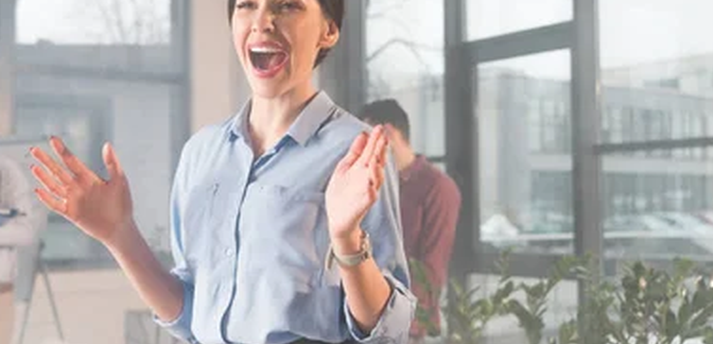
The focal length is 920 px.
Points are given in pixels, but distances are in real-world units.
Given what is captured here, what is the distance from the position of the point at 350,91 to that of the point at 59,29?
91 cm

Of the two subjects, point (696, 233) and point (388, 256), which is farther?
point (696, 233)

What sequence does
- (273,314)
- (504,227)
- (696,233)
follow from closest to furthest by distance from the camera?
(273,314) → (696,233) → (504,227)

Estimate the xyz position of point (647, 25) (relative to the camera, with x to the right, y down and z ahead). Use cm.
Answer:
(74, -38, 243)

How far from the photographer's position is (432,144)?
9.33ft

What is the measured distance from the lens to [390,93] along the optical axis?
293 centimetres

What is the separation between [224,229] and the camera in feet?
4.33

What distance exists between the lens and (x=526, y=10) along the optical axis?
269 cm

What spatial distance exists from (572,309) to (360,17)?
3.70 ft

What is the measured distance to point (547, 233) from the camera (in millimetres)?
2640

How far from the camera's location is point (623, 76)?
2492 mm

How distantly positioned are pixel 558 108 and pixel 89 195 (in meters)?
1.71

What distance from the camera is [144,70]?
111 inches

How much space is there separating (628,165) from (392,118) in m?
0.77

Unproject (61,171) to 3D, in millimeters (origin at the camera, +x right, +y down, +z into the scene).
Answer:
(-383, -1, 1164)

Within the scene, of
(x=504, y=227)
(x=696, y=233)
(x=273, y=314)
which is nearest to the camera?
(x=273, y=314)

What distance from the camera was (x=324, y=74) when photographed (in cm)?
289

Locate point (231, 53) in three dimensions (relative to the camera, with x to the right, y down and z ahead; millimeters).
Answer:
(-395, -374, 2882)

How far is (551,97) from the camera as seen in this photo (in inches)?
104

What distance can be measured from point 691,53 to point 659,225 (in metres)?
0.44

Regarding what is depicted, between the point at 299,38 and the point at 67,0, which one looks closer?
the point at 299,38

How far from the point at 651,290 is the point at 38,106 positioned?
176 centimetres

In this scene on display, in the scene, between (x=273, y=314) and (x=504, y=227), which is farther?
(x=504, y=227)
